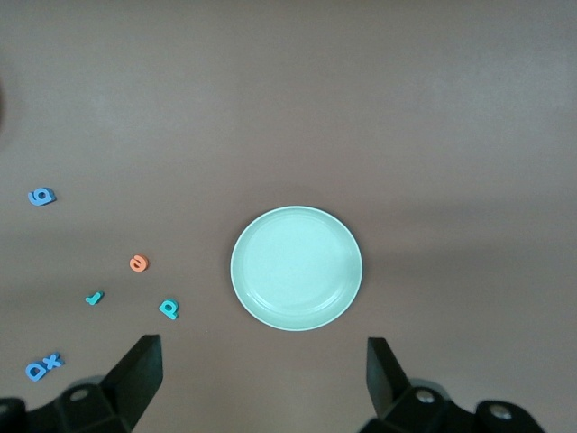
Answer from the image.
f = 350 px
Operator: I'm trying to figure out if the surface at (76, 302) or the surface at (294, 33) is closer to the camera. Which?
Robot: surface at (294, 33)
Operator: how far the surface at (21, 84) from the surface at (4, 230)
Answer in millimetres.
Robot: 225
Operator: How far does the surface at (294, 33) sit from the surface at (174, 112) (millimetres)?
Robot: 204
Operator: how far is it the surface at (339, 153) to the surface at (307, 114)
Answer in millimetres.
Robot: 74
Operator: From the camera's point of view, is the surface at (21, 84) more than 720 mm away? (yes/no)
Robot: no
Operator: What's the z-distance of the surface at (339, 153) from the camera (millimetres)?
Robot: 517
